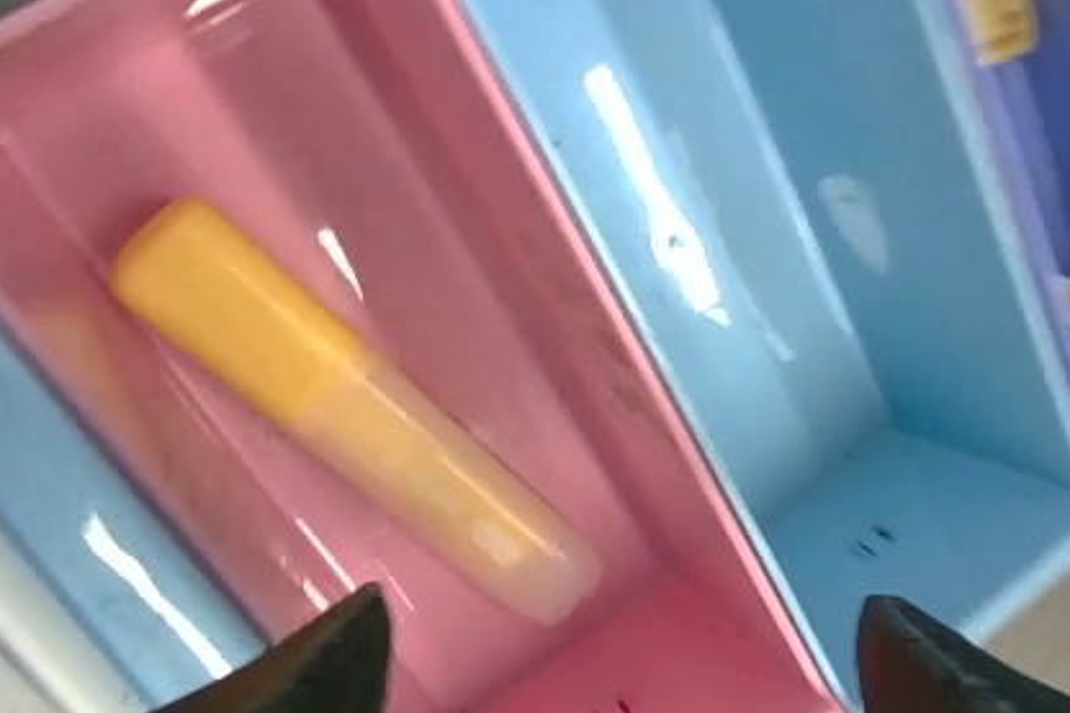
**i wonder if the yellow marker at [194, 274] is wider than 5 cm
Write 1 for yes and 0 for no.**
0

**What would a ruler say the yellow marker at [194, 274] is, lengthwise? Round it.**
12 cm

**Looking at this photo, what's the depth of the yellow marker at [194, 274]? Round it.**
18 cm

**How far is the light blue bin at [708, 34] from where the picture was taken? Round it.**
23 cm

